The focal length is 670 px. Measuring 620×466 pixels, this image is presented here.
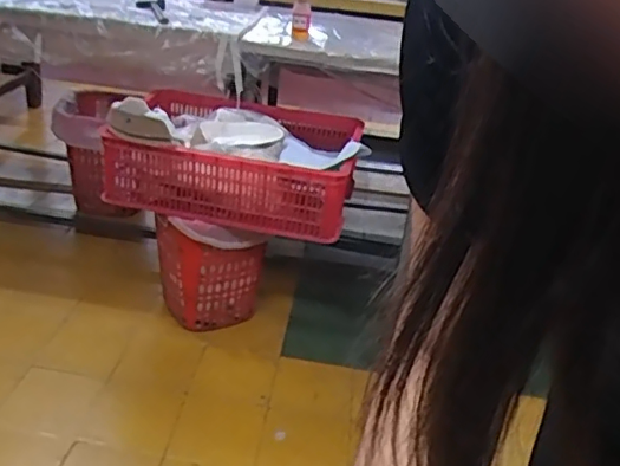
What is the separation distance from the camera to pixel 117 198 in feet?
5.16

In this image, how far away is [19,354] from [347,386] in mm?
825

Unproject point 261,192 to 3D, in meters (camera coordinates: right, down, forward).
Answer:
(-0.111, -0.093, 1.518)

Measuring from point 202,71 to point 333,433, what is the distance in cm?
98.3

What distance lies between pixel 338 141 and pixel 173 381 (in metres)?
0.75

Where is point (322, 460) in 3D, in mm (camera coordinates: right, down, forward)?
(28, 489, 1436)

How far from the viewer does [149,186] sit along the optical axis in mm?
1565

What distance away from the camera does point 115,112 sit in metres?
1.43

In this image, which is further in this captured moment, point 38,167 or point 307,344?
point 38,167

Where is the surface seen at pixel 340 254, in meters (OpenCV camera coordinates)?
(0.102, 0.073, 2.226)

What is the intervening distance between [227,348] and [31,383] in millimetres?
485

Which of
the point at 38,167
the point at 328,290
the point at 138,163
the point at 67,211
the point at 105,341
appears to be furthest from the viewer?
the point at 38,167

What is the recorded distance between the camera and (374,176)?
2759 mm

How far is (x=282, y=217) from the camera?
5.063ft

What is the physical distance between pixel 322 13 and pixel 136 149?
849mm

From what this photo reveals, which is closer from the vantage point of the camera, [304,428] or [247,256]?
[304,428]

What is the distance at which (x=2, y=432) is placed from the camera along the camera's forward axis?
56.05 inches

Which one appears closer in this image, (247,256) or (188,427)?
(188,427)

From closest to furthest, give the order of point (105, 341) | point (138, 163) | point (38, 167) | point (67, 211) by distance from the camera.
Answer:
point (138, 163) → point (105, 341) → point (67, 211) → point (38, 167)

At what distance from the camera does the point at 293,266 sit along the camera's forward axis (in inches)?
82.07

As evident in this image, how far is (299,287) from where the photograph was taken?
2006mm

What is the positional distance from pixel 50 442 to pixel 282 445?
0.50 metres

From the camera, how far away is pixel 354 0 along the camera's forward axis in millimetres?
2172
